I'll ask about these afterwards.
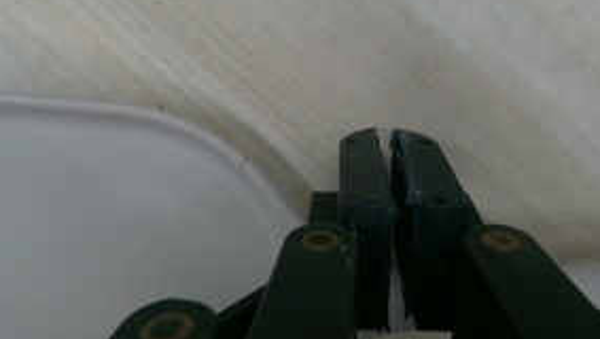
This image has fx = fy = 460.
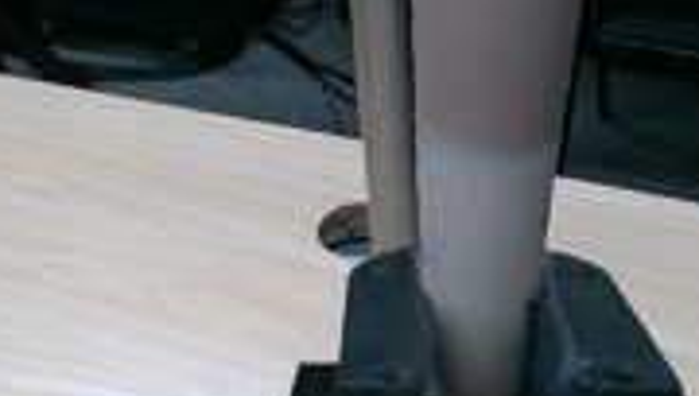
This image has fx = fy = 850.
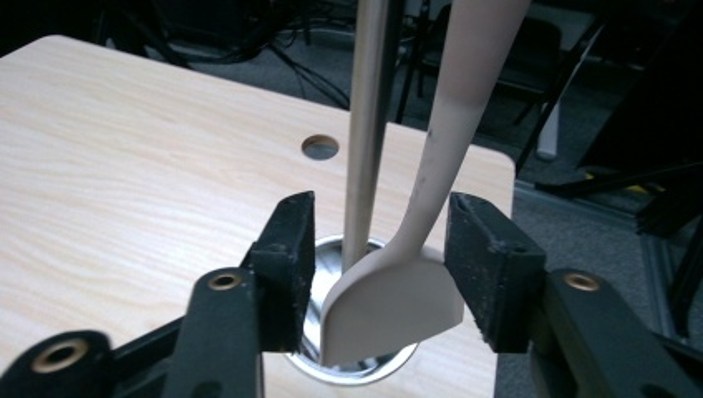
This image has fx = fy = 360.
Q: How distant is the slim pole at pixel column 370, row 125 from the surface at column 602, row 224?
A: 132 centimeters
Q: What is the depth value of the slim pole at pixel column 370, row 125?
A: 17 centimeters
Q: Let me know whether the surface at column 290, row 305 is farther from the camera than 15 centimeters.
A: No
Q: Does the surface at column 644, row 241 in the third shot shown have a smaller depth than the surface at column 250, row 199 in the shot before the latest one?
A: No
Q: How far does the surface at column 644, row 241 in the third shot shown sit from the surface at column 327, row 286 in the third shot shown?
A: 126 centimeters
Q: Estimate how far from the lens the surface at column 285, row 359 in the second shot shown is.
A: 44 centimeters
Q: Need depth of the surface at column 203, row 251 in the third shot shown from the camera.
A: 37 centimeters
